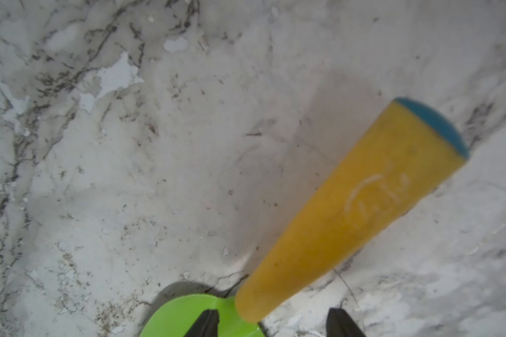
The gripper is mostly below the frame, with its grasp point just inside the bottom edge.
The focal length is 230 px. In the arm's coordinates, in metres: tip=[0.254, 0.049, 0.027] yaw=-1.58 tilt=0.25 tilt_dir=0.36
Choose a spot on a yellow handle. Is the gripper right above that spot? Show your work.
Yellow handle: at (346, 211)
Spot straight below the gripper: (269, 316)
Error right in the image: about 0.026 m
Error up in the image: about 0.051 m
Image right, in the arm's axes = (cos(yaw), sin(yaw)) = (cos(-1.58), sin(-1.58)) = (-0.009, -1.000)
Image up, in the arm's axes = (-sin(yaw), cos(yaw)) = (1.000, -0.009)
Move = error right * image right + error up * image up = 0.026 * (-0.009, -1.000) + 0.051 * (1.000, -0.009) = (0.051, -0.026) m
Target = tip + move = (0.254, 0.049) + (0.051, -0.026) = (0.305, 0.023) m
Distance to move = sqrt(0.051^2 + (-0.026)^2) = 0.057 m
Lined up (within 0.02 m)? 0.057 >= 0.02, so no
